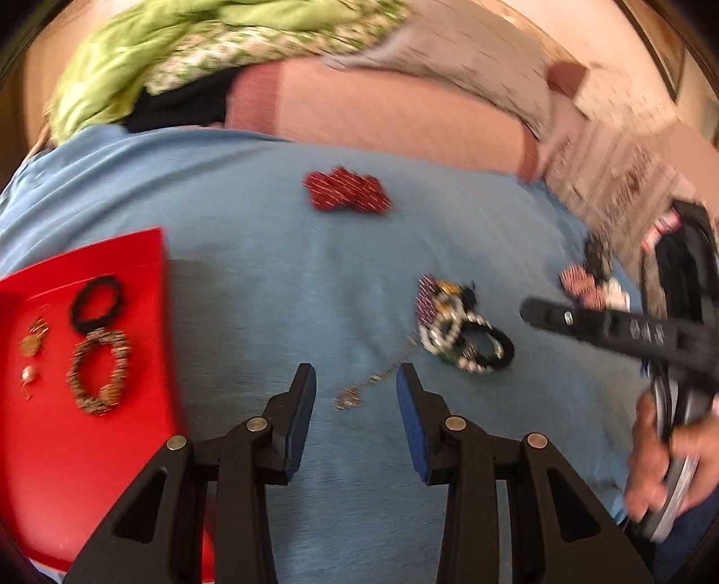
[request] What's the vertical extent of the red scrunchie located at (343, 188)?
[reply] 3.3cm
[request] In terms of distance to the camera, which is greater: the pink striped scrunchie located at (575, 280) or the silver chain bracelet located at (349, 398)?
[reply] the pink striped scrunchie
